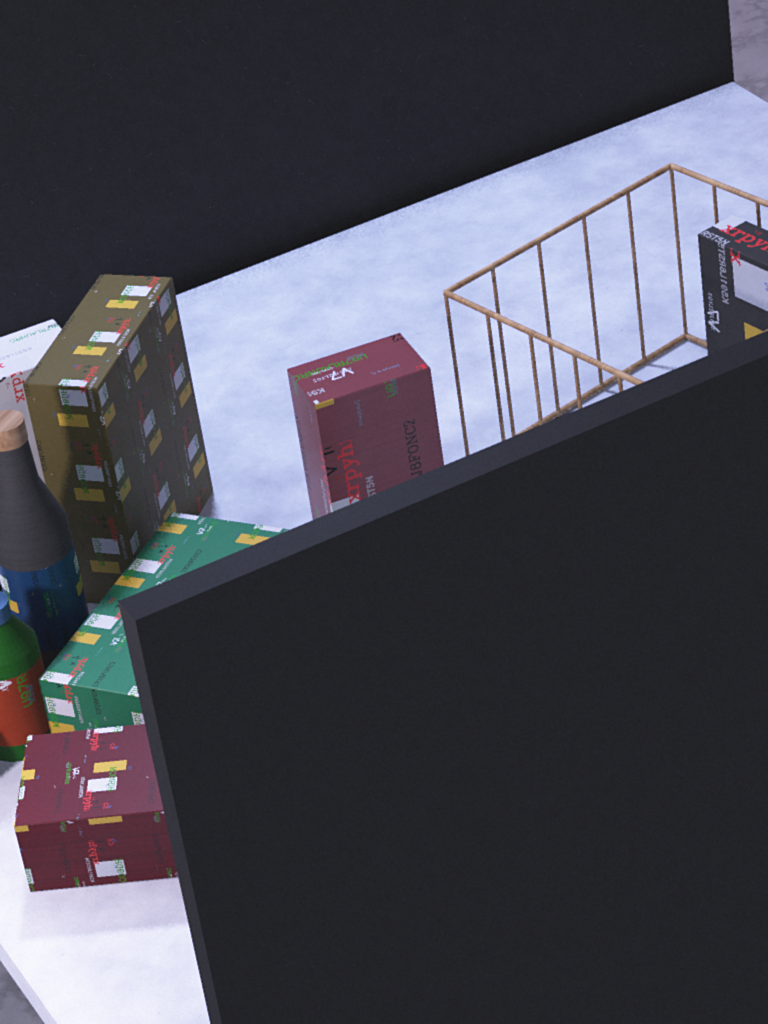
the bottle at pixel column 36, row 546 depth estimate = 2.37 m.
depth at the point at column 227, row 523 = 2.49 m.
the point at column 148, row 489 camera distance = 2.51 m.
